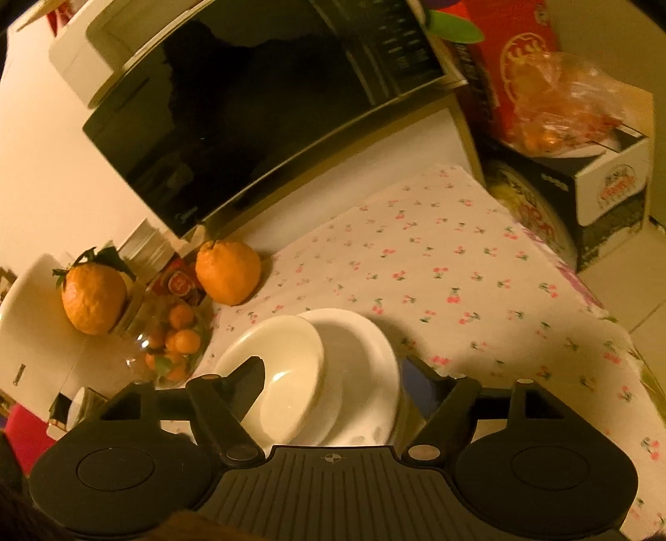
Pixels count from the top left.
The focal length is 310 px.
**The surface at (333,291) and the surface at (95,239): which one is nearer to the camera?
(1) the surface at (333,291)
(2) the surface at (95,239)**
1

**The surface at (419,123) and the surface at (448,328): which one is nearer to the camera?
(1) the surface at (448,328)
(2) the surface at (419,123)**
1

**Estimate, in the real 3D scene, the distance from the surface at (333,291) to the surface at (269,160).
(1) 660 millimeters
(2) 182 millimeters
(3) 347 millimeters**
2

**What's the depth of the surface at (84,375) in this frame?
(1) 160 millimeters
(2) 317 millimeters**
2

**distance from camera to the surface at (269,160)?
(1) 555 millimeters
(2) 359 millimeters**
2

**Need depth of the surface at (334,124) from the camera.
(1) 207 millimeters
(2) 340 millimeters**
2

